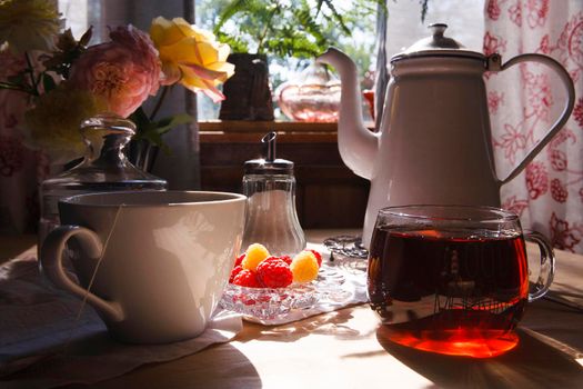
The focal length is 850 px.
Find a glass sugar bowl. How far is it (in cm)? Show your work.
Pixel: (96, 169)
Edges: (39, 222), (134, 133)
Size in the image = sqrt((134 - 39)^2 + (222 - 133)^2) = 130 px
True size: about 11.6 cm
Depth = focal length * true size / size in the image = 850 * 11.6 / 130 = 75.8 cm
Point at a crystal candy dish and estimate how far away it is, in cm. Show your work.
Pixel: (283, 297)
Edges: (222, 308), (341, 287)
Size in the image = sqrt((341 - 222)^2 + (308 - 287)^2) = 121 px
True size: about 8.8 cm
Depth = focal length * true size / size in the image = 850 * 8.8 / 121 = 61.8 cm
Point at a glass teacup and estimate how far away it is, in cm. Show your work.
Pixel: (452, 277)
Edges: (368, 266), (545, 290)
Size in the image = sqrt((545 - 368)^2 + (290 - 266)^2) = 179 px
True size: about 11.7 cm
Depth = focal length * true size / size in the image = 850 * 11.7 / 179 = 55.6 cm
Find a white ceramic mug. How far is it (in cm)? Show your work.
Pixel: (148, 258)
Edges: (41, 260), (234, 256)
Size in the image = sqrt((234 - 41)^2 + (260 - 256)^2) = 193 px
True size: about 12.4 cm
Depth = focal length * true size / size in the image = 850 * 12.4 / 193 = 54.6 cm
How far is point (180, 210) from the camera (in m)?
0.534
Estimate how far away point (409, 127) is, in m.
0.784
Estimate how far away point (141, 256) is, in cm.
53.4
